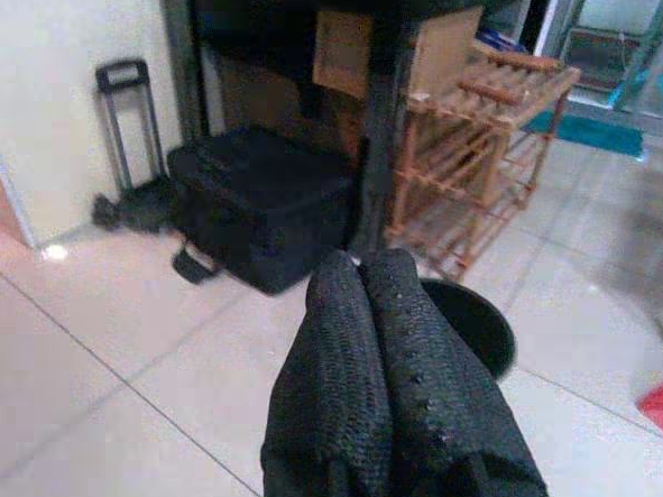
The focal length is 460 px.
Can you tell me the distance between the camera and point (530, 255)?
1242 mm

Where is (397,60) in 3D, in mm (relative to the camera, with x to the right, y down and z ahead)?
(133, -381, 909)

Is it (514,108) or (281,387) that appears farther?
(514,108)

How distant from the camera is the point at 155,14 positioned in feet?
3.82

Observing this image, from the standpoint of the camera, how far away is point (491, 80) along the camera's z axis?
112.2 centimetres

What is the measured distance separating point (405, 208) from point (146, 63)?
789mm

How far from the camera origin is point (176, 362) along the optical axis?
0.90 m

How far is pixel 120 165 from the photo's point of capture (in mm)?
1206

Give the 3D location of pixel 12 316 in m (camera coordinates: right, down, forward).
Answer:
(-0.688, 0.148, 0.960)

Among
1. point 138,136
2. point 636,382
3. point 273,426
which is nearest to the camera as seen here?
point 273,426

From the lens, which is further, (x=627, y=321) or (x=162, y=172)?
(x=162, y=172)

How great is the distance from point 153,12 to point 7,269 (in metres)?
0.74

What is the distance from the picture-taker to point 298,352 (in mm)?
70

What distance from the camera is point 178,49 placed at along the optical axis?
122.3 cm

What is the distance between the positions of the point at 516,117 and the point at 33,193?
3.680 feet

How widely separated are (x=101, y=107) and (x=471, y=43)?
1.01 metres

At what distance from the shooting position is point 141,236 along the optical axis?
47.01 inches

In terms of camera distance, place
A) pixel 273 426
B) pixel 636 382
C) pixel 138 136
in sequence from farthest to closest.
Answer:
pixel 138 136, pixel 636 382, pixel 273 426

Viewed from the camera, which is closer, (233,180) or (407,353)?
(407,353)

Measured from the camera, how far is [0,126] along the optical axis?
98.2 centimetres

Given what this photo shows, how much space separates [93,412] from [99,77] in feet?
2.54

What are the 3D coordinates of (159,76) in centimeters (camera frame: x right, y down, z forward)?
(-47.6, -47.6, 123.6)

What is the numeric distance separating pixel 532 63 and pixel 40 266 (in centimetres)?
134.9
